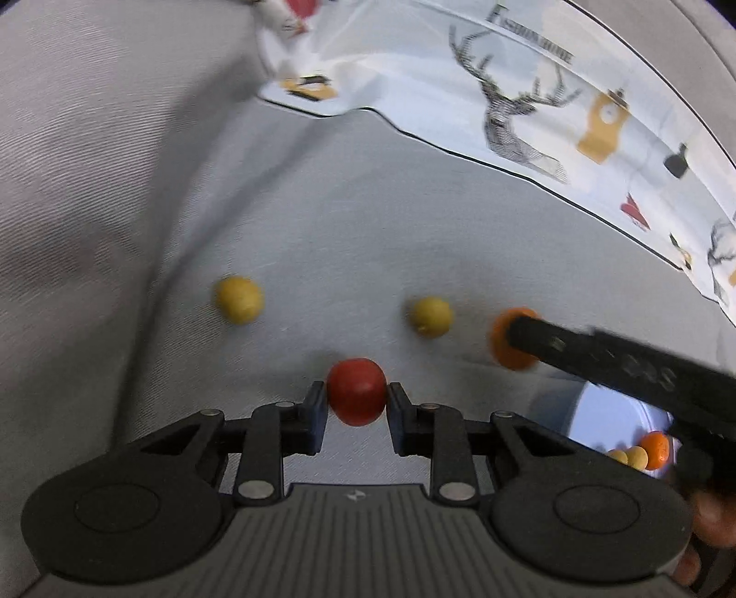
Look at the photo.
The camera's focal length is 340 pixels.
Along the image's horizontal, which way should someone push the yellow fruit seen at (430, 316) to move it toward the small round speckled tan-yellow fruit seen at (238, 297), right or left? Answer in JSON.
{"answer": "left"}
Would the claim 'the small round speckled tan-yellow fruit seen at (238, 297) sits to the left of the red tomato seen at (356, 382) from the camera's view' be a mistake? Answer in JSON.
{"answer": "no"}
